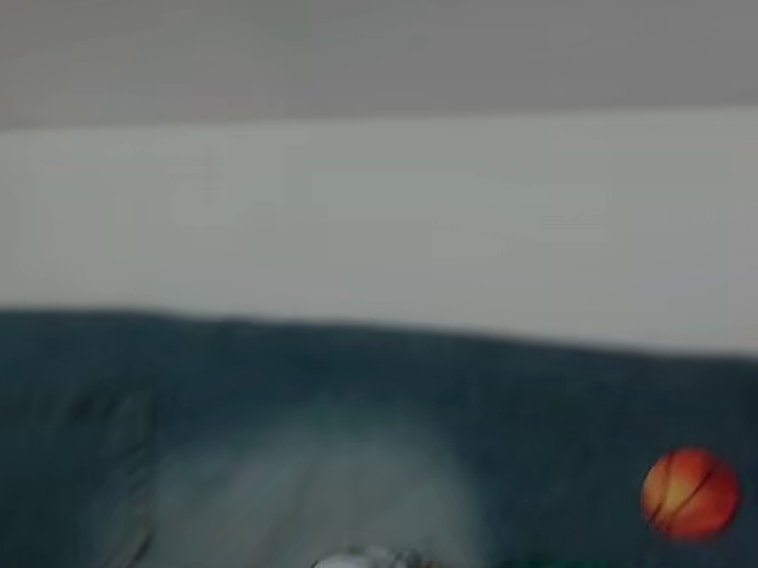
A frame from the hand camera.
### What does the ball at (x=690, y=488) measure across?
2.7cm

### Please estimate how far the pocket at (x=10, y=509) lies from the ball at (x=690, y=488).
23.8cm

